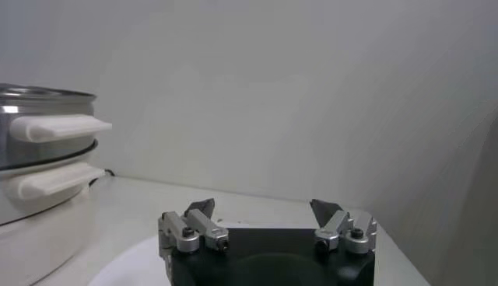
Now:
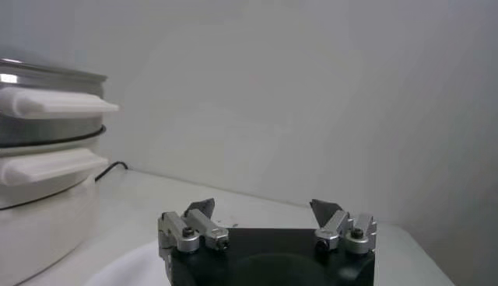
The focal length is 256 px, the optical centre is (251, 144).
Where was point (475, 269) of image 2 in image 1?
[430, 243]
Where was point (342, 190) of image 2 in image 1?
[316, 183]
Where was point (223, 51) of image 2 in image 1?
[201, 61]
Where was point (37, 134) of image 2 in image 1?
[45, 153]
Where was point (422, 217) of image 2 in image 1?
[385, 202]
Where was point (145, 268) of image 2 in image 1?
[144, 262]
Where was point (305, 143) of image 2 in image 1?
[280, 143]
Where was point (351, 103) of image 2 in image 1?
[319, 105]
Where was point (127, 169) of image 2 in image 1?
[113, 175]
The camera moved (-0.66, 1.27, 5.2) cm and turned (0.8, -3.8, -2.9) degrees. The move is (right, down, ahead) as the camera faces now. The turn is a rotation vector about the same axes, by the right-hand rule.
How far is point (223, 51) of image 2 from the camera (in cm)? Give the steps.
Match in image 1: (201, 61)
Lens distortion: small
Without the rotation = (201, 61) rotated by (-0.8, 3.8, 2.9) degrees = (223, 64)
Shift in y = 64 - 51 = 13 px
Pixels from centre = 64 - 144 = -80 px
Depth = (focal length * move down - pixels from centre * move ahead) / shift = (256 * 1.27 - (-80) * 5.2) / 13 = (325.12 - (-416)) / 13 = 741.12 / 13 = 57.0 cm
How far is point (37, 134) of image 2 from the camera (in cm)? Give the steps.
Match in image 1: (45, 153)
Lens distortion: small
Without the rotation = (45, 153) rotated by (-0.8, 3.8, 2.9) degrees = (71, 147)
Shift in x = 71 - 37 = 34 px
Pixels from centre = 71 - 251 = -180 px
Depth = (focal length * move right - pixels from centre * move ahead) / shift = (256 * (-0.66) - (-180) * 5.2) / 34 = (-168.96 - (-936)) / 34 = 767.04 / 34 = 22.6 cm
